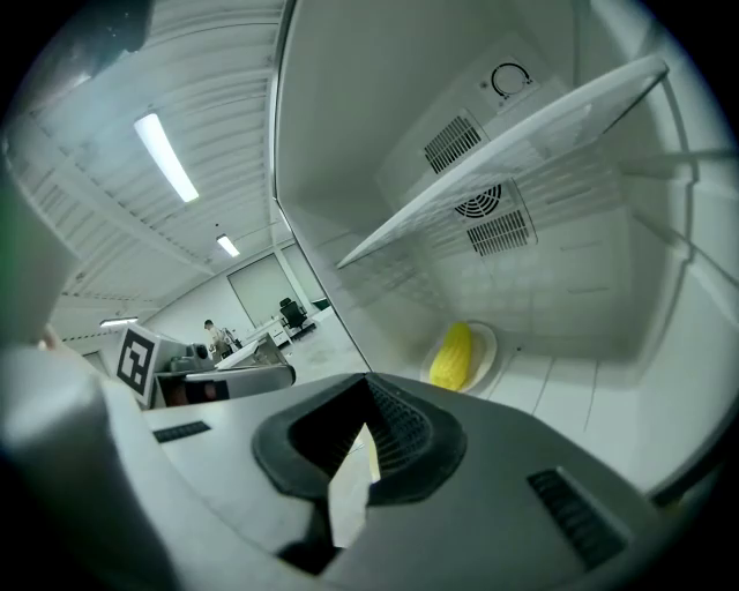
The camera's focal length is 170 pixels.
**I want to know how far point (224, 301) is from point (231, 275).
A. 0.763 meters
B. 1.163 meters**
A

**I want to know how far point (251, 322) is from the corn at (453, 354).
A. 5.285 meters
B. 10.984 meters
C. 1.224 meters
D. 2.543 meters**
A

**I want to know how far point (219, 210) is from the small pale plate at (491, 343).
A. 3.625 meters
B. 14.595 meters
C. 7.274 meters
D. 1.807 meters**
A

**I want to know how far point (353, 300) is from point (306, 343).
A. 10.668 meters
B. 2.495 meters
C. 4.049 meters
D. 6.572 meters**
C

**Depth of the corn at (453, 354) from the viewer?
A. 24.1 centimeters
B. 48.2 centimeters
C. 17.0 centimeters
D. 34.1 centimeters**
A

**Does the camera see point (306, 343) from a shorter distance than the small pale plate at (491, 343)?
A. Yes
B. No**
B

